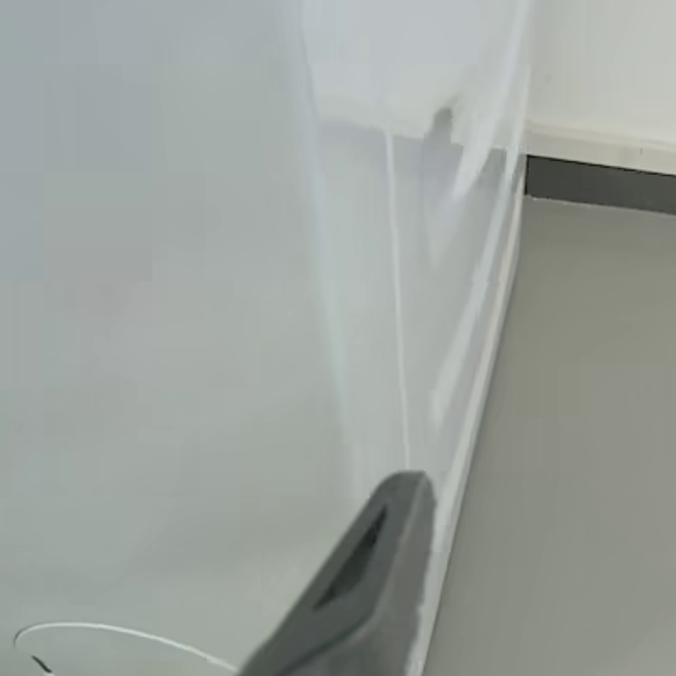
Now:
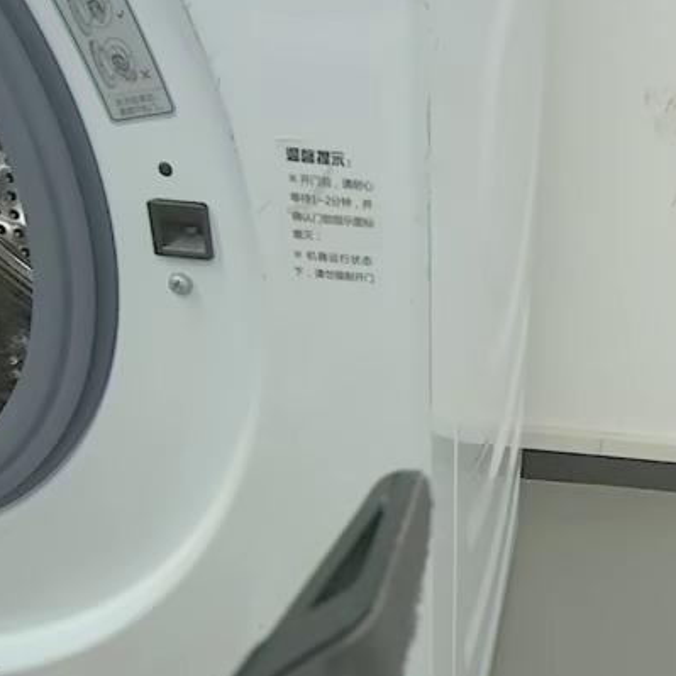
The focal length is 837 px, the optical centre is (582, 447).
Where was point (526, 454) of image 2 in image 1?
[529, 162]
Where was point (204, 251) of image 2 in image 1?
out of view
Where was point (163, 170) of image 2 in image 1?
out of view
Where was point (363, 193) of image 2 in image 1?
out of view
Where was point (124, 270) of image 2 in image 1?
out of view
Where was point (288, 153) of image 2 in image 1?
out of view
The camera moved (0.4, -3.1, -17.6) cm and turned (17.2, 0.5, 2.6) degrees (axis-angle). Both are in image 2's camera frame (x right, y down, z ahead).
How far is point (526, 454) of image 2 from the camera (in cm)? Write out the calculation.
Same point in image 1: (529, 162)
Lens distortion: small
Without the rotation = (529, 162) rotated by (-17.2, -0.5, -2.6) degrees = (518, 426)
Parallax in y = 426 − 454 = -28 px
Pixels from centre = 426 − 447 = -21 px
Depth = (focal length × move down − pixels from centre × move ahead) / parallax = (837 × (-3.1) − (-21) × (-17.6)) / (-28) = (-2594.7 − 369.6) / (-28) = -2964.3 / (-28) = 105.9 cm
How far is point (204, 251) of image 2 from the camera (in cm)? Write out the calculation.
Same point in image 1: out of view, so can't triangulate
Depth by eye ≈ 32.9 cm
